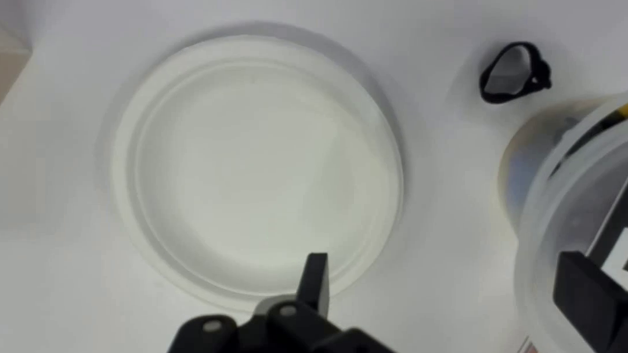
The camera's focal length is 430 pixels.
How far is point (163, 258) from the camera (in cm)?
23.3
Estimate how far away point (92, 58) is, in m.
0.21
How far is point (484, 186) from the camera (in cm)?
24.0
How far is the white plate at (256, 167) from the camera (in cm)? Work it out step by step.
Physical span ≈ 14.6 cm
Edges: (115, 197), (395, 143)
Apparent span = √((395 − 115)² + (197 − 143)²) = 285 px
Depth = focal length × physical span ÷ apparent span = 430 × 14.6 ÷ 285 = 22.0 cm
